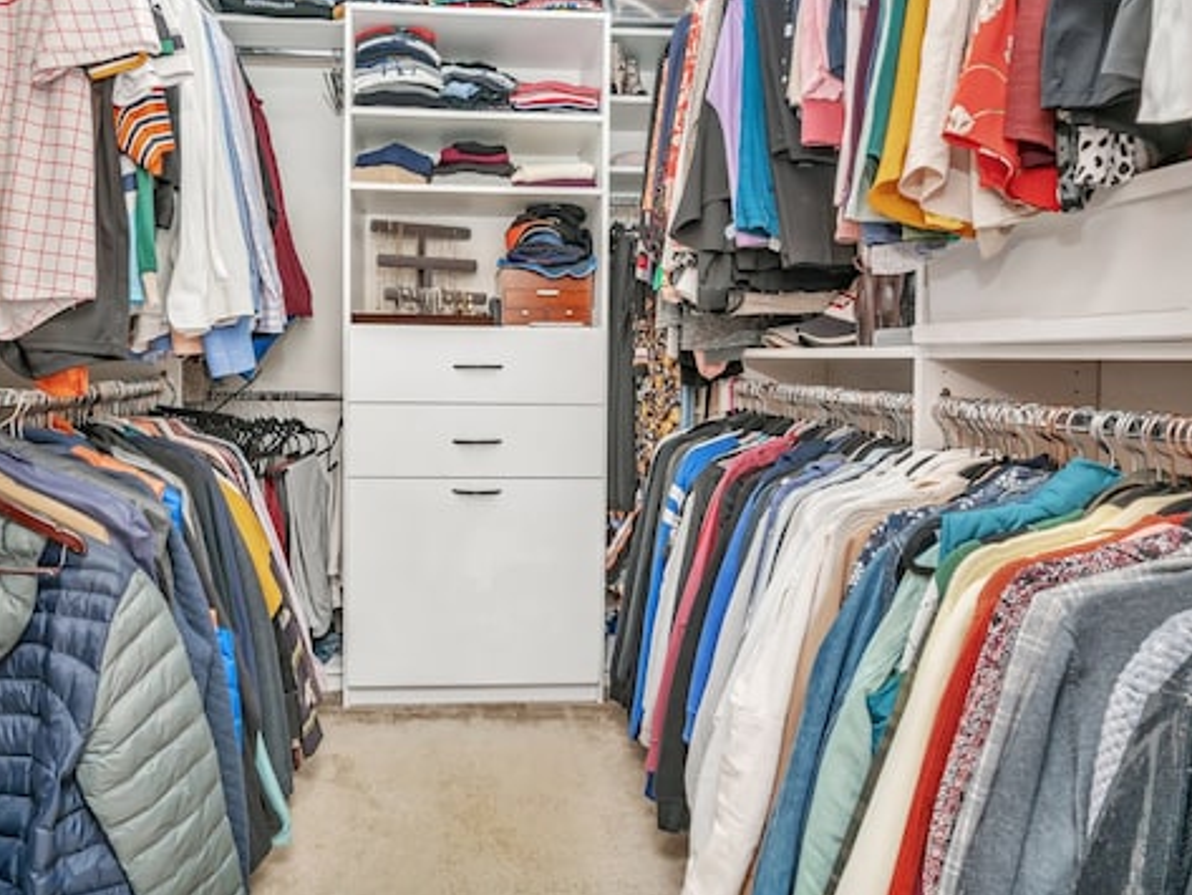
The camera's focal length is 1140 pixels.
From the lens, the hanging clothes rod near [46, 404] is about 2.47 meters away.
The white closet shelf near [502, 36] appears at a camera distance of 3.83 meters.
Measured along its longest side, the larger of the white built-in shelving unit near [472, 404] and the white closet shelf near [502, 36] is the white built-in shelving unit.
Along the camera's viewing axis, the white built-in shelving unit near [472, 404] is 3.63 meters out.
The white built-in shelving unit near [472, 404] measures 0.82 meters across.
